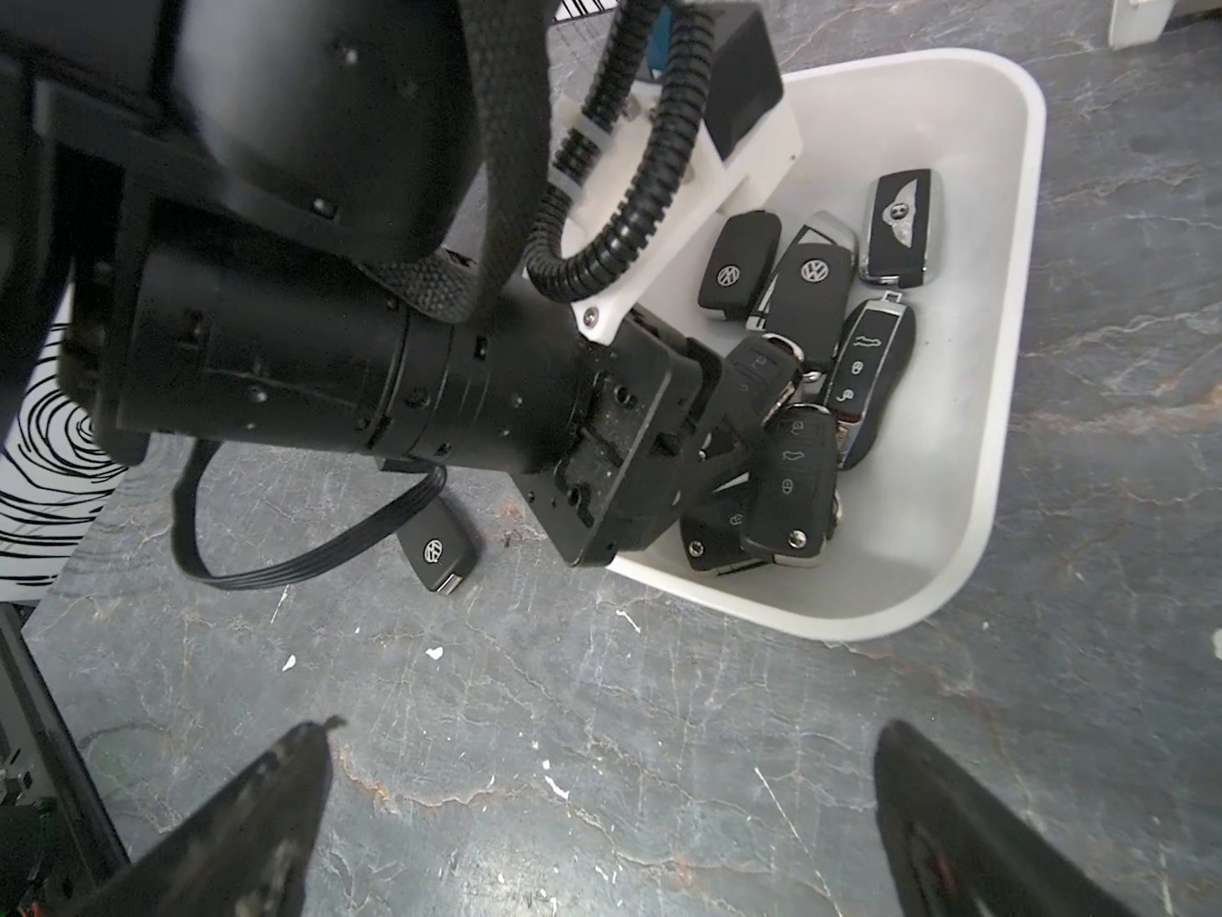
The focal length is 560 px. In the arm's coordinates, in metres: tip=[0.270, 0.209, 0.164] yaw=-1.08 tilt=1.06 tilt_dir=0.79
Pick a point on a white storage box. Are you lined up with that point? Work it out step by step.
White storage box: at (948, 109)
Where the gripper would land if lowered straight down: (789, 750)
Offset right in the image ≈ 0.118 m
Offset up in the image ≈ 0.243 m
Image right, in the arm's axes = (cos(yaw), sin(yaw)) = (cos(-1.08), sin(-1.08)) = (0.471, -0.882)
Image up, in the arm's axes = (-sin(yaw), cos(yaw)) = (0.882, 0.471)
Move = offset right · image right + offset up · image up = 0.118 · (0.471, -0.882) + 0.243 · (0.882, 0.471) = (0.270, 0.010) m
Target = tip + move = (0.270, 0.209) + (0.270, 0.010) = (0.540, 0.219) m
Length of the move = √(0.270² + 0.010²) = 0.270 m
Lined up (within 0.02 m)? 0.270 ≥ 0.02, so no
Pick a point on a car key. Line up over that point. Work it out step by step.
Car key: at (882, 323)
Where the gripper would land if lowered straight down: (789, 750)
Offset right in the image ≈ 0.069 m
Offset up in the image ≈ 0.156 m
Image right, in the arm's axes = (cos(yaw), sin(yaw)) = (cos(-1.08), sin(-1.08)) = (0.471, -0.882)
Image up, in the arm's axes = (-sin(yaw), cos(yaw)) = (0.882, 0.471)
Move = offset right · image right + offset up · image up = 0.069 · (0.471, -0.882) + 0.156 · (0.882, 0.471) = (0.170, 0.013) m
Target = tip + move = (0.270, 0.209) + (0.170, 0.013) = (0.440, 0.222) m
Length of the move = √(0.170² + 0.013²) = 0.170 m
Lined up before the move (within 0.02 m)? 0.170 ≥ 0.02, so no
